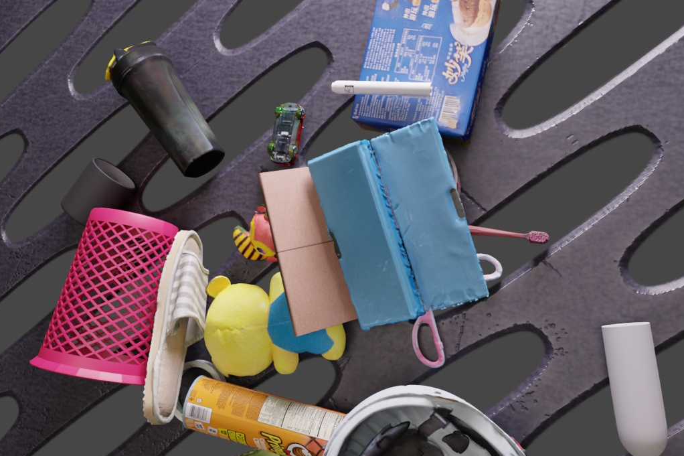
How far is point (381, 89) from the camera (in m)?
0.778
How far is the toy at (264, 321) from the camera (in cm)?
85.0
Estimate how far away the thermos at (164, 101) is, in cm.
92.5
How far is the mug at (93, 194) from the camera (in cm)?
96.9
